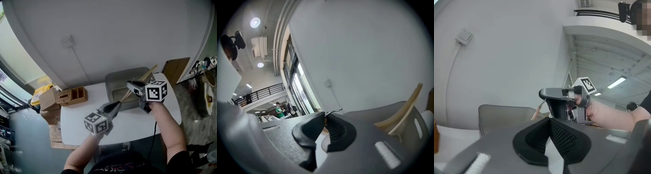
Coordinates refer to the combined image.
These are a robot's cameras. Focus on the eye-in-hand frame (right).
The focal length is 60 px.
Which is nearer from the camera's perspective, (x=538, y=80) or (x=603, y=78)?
(x=538, y=80)

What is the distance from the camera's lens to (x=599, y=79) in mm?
2378

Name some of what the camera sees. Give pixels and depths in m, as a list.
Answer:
- container (498, 113): 0.306 m

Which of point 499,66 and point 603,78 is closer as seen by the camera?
point 499,66

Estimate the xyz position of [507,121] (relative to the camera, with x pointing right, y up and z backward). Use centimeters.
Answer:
(-22.4, -20.9, -35.2)

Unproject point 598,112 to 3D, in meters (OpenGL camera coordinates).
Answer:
(0.188, -0.085, -0.162)

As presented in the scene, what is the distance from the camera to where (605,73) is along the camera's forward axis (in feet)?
5.981

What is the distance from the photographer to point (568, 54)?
1.630m

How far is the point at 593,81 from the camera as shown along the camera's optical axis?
9.241 ft

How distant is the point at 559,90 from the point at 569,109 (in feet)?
0.242

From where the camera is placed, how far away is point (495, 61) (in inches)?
16.04

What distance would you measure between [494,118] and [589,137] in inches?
15.90

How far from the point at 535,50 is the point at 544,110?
1.119 metres

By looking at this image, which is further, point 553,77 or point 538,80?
point 553,77

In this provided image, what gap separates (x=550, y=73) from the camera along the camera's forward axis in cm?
110.3

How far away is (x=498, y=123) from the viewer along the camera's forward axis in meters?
0.311

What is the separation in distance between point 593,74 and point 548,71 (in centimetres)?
258.2

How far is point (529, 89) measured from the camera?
80.1 centimetres
